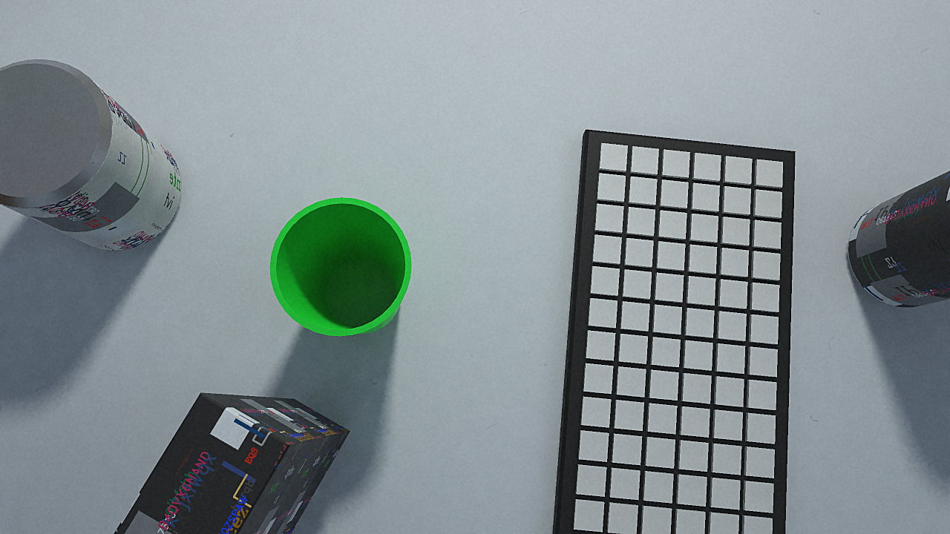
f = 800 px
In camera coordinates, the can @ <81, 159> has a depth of 37 centimetres.
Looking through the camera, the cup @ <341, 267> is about 48 centimetres away.
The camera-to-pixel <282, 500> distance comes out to 34 centimetres.
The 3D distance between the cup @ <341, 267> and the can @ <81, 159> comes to 15 centimetres.
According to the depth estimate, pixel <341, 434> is 43 centimetres from the camera.
